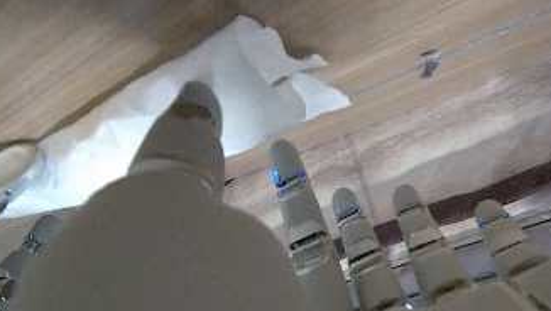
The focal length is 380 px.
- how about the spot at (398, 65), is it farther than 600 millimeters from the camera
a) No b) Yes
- a) No
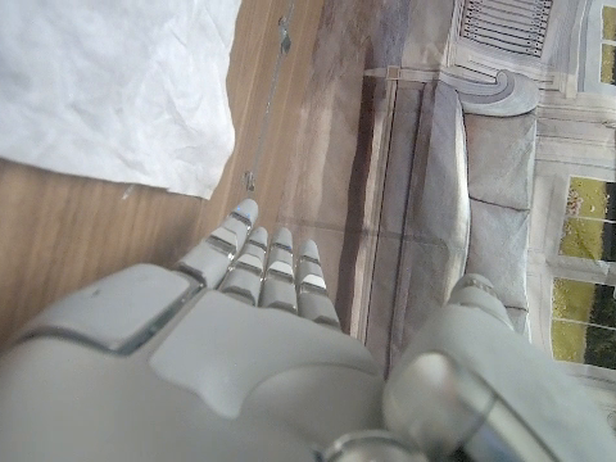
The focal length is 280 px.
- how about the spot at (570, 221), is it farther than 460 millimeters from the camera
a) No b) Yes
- b) Yes
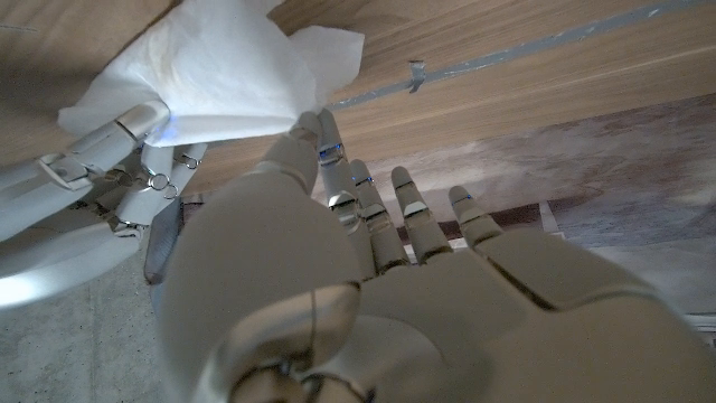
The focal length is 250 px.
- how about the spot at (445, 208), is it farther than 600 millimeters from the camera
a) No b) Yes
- a) No
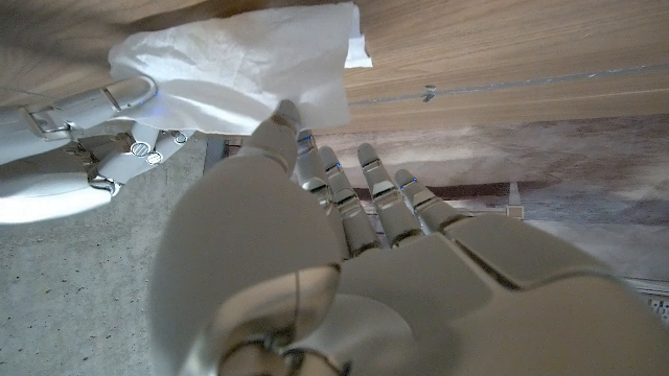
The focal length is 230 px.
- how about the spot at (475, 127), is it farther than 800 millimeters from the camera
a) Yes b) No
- b) No
